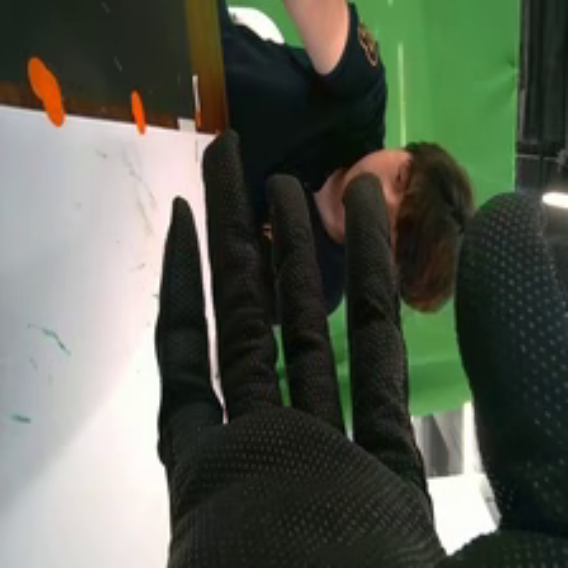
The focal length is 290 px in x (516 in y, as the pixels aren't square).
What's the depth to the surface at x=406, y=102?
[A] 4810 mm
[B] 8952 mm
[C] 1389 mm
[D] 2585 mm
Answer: [C]
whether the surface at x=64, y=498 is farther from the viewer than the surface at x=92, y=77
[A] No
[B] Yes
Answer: [A]
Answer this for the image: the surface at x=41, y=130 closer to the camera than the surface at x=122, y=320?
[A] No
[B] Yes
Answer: [B]
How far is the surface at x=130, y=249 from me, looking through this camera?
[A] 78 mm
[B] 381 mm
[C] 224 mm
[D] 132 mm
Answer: [C]
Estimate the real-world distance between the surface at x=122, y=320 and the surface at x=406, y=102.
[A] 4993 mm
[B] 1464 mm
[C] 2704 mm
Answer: [B]
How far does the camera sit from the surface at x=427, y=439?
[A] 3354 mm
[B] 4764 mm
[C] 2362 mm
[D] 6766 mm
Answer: [A]
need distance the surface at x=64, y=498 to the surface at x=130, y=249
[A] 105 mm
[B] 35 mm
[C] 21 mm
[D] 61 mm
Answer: [A]
